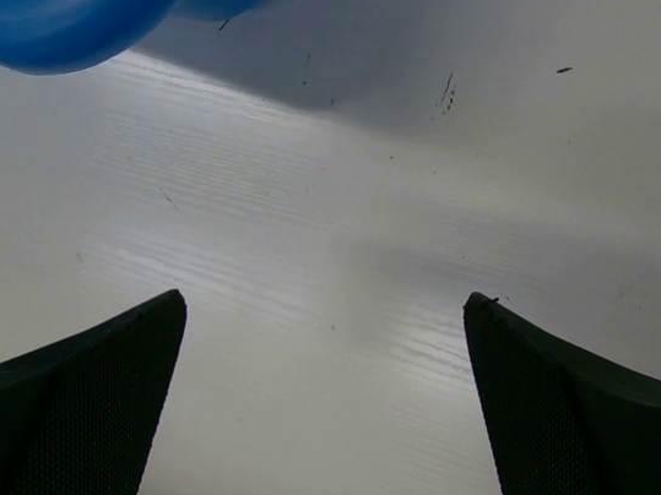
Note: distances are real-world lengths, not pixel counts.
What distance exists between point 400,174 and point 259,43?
0.097 meters

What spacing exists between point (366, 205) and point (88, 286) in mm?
178

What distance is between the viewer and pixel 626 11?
20.6cm

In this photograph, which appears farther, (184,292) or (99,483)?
(184,292)

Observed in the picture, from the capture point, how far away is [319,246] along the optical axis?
0.858ft

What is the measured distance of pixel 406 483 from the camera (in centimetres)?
29.0

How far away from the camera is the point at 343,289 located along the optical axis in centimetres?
26.5

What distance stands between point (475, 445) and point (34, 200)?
0.968 ft

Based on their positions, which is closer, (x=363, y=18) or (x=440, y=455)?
(x=363, y=18)

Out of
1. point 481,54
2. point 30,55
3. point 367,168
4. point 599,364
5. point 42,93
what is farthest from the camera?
point 42,93

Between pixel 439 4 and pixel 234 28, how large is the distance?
101 mm

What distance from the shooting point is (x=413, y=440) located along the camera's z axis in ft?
0.925

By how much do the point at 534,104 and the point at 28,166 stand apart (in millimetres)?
279

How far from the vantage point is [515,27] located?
0.216 metres

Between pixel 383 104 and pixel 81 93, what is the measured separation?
16.6 cm

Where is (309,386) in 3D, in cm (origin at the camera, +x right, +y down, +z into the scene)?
(-1.2, 8.2, 28.5)

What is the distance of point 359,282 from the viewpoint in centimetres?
26.2

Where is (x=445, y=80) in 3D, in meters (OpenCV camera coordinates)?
(0.055, -0.080, 0.228)

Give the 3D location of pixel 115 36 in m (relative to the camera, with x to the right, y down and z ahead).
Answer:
(-0.049, -0.048, 0.109)

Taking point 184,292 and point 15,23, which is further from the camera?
point 184,292

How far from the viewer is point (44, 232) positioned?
0.956 ft

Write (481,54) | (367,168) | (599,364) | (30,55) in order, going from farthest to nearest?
(367,168)
(481,54)
(30,55)
(599,364)

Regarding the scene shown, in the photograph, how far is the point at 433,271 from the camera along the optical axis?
0.253m
